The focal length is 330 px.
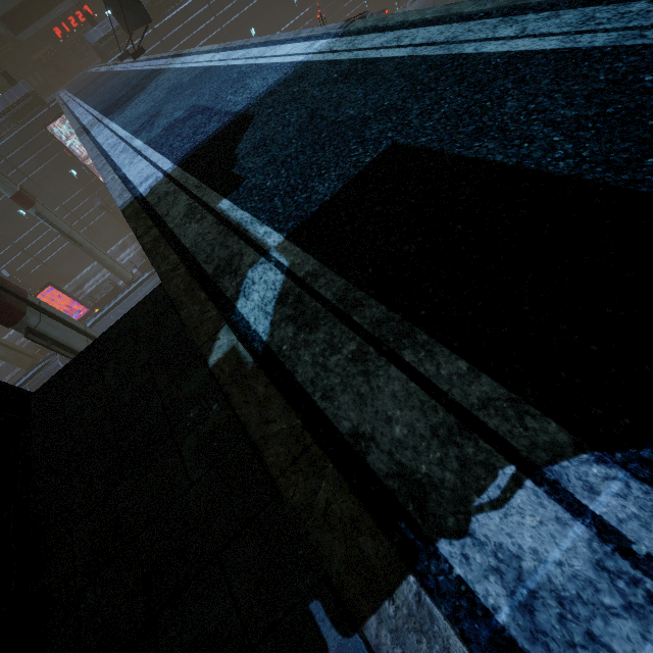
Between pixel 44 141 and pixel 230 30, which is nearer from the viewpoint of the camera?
pixel 44 141

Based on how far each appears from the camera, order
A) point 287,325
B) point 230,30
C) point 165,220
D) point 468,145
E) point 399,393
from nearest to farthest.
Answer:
point 399,393, point 287,325, point 468,145, point 165,220, point 230,30

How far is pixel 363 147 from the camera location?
318 centimetres

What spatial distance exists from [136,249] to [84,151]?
10.1 metres

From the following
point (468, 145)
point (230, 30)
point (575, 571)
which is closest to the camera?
point (575, 571)

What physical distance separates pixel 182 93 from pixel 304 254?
8.21 meters

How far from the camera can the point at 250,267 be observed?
2.84 metres

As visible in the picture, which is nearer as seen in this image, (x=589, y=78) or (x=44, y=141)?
(x=589, y=78)

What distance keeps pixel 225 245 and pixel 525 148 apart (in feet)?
8.53

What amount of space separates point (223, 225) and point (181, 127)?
440cm

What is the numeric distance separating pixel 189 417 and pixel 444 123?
3.14m

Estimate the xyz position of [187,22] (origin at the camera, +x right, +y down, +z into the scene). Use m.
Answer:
(-13.46, -29.33, 31.55)

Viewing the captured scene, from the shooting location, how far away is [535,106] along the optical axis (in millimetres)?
2490

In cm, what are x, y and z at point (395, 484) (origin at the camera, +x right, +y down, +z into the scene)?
(32, 72, 150)

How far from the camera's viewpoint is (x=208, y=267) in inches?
125

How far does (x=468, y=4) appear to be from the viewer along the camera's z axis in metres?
3.96

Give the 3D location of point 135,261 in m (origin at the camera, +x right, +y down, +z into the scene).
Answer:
(-19.26, -6.52, 32.88)

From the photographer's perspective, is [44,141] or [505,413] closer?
[505,413]

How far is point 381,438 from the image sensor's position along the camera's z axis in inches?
63.9

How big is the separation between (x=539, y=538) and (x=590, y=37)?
3753mm

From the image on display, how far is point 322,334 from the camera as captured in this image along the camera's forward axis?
2.11 meters

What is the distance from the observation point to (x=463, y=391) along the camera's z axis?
1571 mm

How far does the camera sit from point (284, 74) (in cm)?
550
